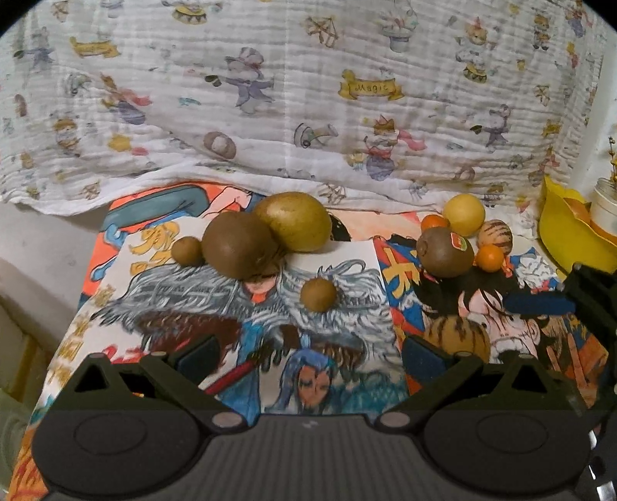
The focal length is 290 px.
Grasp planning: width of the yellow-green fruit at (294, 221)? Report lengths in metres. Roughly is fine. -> 0.07 metres.
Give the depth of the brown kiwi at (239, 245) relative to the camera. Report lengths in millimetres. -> 215 millimetres.
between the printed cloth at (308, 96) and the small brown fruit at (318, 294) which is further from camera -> The printed cloth.
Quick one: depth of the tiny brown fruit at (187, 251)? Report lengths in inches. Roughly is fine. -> 9 inches.
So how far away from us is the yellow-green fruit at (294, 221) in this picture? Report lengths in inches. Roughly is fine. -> 10 inches.
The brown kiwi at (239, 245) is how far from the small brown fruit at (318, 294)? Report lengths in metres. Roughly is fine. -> 0.07 metres.
